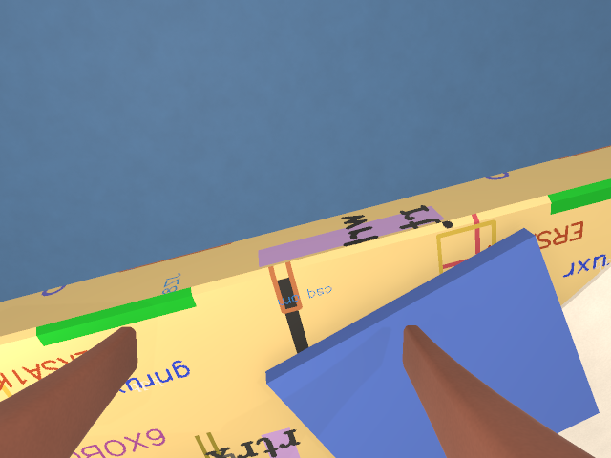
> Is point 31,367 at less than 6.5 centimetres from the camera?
no
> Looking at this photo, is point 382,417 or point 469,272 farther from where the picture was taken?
Looks like point 382,417.
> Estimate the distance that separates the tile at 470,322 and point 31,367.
My estimate is 15.0 centimetres.
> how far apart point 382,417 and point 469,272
About 6.8 centimetres apart.
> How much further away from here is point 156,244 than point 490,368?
95.0 centimetres behind.
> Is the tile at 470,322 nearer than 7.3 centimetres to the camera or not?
no
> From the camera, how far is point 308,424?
15.7 centimetres or so.
